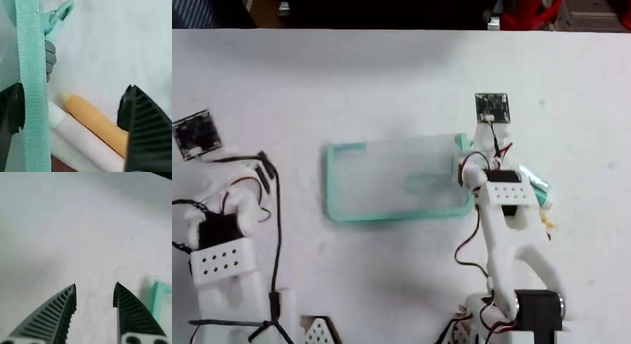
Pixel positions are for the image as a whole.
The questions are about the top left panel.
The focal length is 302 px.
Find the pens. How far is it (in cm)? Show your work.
Location: (91, 120)
Endpoints: (89, 130), (103, 113)
Span in pixels = √((103 − 89)² + (130 − 113)²) = 22 px
Real span ≈ 1.2 cm
Depth = focal length × real span ÷ span in pixels = 302 × 1.2 ÷ 22 = 16.5 cm
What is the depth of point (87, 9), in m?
0.19
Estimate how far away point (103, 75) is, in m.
0.18
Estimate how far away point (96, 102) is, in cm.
17.8
